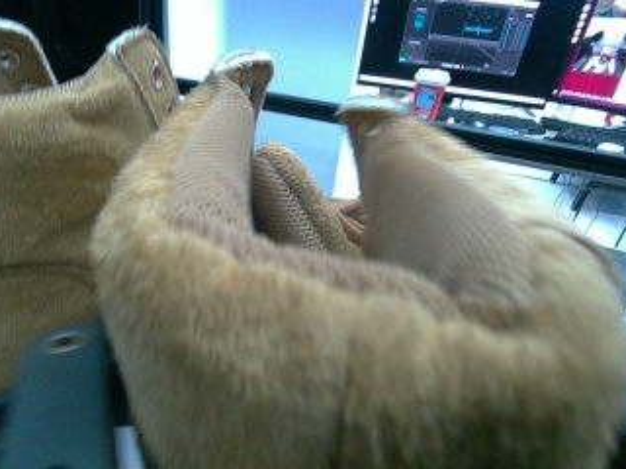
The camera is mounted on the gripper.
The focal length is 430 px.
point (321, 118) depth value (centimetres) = 98.3
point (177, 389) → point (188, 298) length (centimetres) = 1.3
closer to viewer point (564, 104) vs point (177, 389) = point (177, 389)
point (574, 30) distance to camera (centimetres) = 130.1
